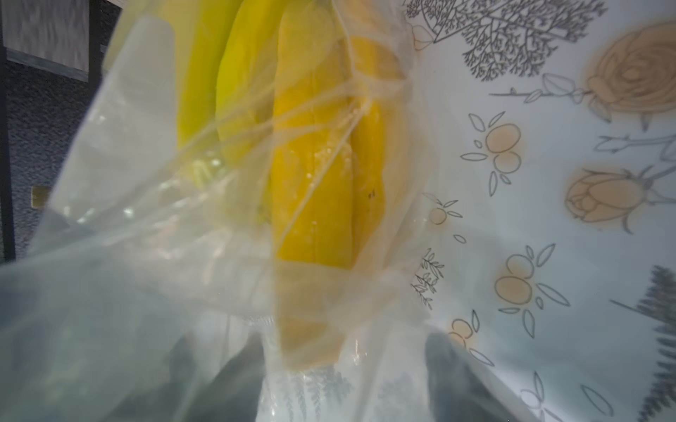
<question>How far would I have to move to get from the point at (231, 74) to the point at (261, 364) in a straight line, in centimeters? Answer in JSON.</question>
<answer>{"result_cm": 11.7}</answer>
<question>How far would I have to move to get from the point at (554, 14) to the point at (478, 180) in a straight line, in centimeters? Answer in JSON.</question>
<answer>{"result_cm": 6.5}</answer>
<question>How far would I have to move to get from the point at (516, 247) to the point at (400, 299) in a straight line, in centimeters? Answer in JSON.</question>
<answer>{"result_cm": 6.3}</answer>
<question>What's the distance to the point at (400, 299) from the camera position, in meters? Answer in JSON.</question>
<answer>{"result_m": 0.136}</answer>
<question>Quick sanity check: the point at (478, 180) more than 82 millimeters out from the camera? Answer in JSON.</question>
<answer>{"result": true}</answer>
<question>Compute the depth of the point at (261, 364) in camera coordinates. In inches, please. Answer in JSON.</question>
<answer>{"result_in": 3.6}</answer>
